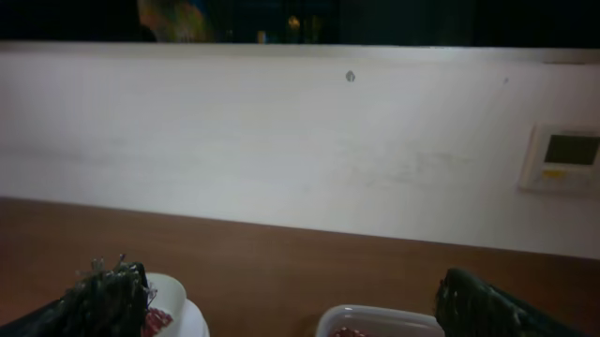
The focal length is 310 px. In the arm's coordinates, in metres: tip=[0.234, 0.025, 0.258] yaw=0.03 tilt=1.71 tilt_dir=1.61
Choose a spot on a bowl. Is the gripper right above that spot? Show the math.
Bowl: pixel (170, 300)
Where the gripper would land: below the picture
Error right in the picture ~ -0.158 m
Error up in the picture ~ 0.233 m
Picture right, in the arm's axes = (cos(yaw), sin(yaw)) = (cos(0.03), sin(0.03)) = (1.000, 0.030)
Picture up, in the arm's axes = (-sin(yaw), cos(yaw)) = (-0.030, 1.000)
Move = error right * picture right + error up * picture up = -0.158 * (1.000, 0.030) + 0.233 * (-0.030, 1.000) = (-0.165, 0.228) m
Target = tip + move = (0.234, 0.025) + (-0.165, 0.228) = (0.069, 0.253) m
Distance to move = sqrt((-0.165)**2 + 0.228**2) = 0.281 m
Lined up (within 0.02 m)? 0.281 >= 0.02, so no
